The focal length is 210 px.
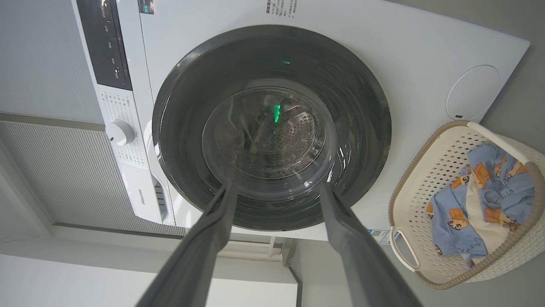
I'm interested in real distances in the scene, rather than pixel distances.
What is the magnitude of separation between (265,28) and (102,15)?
0.269m

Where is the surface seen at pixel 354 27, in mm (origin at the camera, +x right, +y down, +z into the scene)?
(132, -202, 332)

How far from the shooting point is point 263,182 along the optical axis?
0.541 m

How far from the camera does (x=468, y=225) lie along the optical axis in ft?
1.304

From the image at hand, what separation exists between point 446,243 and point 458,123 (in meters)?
0.253

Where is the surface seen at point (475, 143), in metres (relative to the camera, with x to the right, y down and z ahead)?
(0.405, -0.018, 0.401)

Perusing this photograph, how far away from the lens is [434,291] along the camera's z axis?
0.489 metres

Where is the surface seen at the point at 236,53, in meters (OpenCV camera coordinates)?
(-0.053, -0.149, 0.313)

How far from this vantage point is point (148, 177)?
19.67 inches

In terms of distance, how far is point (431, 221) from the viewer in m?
0.490

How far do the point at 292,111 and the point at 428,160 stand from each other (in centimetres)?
31.0

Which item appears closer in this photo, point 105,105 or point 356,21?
point 356,21

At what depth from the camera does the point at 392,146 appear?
455 millimetres

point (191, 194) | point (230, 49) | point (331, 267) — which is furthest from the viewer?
point (331, 267)

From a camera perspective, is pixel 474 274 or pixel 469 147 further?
pixel 469 147

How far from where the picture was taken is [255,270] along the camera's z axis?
1687mm

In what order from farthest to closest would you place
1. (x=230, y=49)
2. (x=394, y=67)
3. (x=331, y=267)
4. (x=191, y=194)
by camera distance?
(x=331, y=267)
(x=191, y=194)
(x=394, y=67)
(x=230, y=49)

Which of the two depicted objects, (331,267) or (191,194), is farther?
(331,267)

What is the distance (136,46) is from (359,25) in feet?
1.212

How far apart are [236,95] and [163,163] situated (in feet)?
0.686

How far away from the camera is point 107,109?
410mm

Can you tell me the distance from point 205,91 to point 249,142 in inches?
6.28

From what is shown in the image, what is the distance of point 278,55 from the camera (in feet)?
1.039
